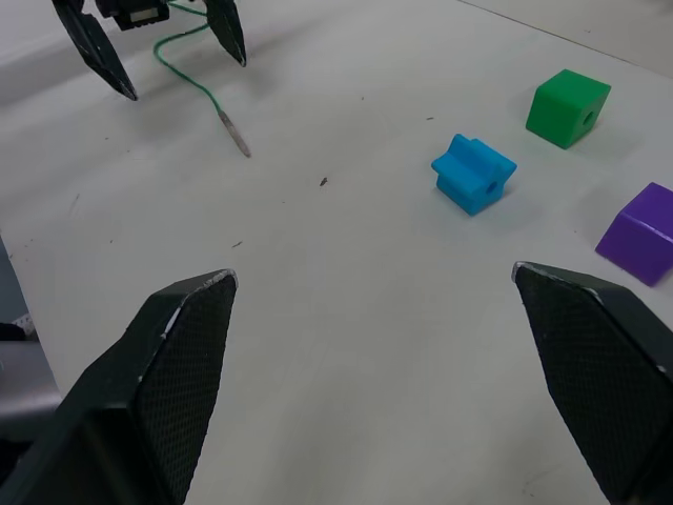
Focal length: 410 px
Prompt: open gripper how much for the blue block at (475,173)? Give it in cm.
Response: My estimate is 3.6 cm.

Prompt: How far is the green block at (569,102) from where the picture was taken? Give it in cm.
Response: Its depth is about 22.4 cm.

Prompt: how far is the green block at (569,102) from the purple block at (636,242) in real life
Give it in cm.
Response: Roughly 9.2 cm in a straight line.

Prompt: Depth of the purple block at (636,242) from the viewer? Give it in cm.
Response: It's 17.5 cm away.

